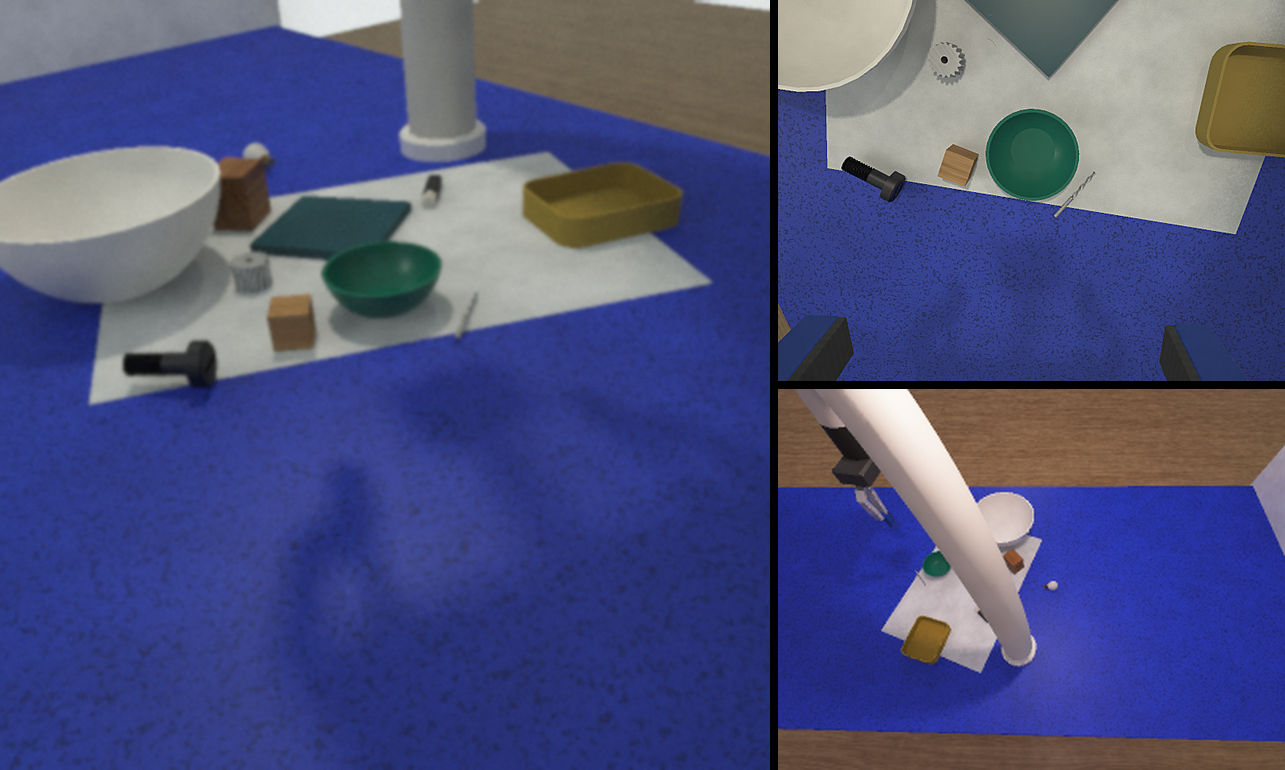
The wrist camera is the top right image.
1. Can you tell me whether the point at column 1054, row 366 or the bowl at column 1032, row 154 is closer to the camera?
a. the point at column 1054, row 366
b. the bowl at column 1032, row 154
b
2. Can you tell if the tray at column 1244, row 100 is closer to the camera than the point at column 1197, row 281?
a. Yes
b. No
a
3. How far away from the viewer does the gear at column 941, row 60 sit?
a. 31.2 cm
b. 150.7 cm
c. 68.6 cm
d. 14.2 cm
a
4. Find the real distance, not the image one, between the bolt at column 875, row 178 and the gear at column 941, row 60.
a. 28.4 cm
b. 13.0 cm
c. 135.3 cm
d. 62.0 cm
b
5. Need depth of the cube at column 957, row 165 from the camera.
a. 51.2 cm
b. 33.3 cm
b
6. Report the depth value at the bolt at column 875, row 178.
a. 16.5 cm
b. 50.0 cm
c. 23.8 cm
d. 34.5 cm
d
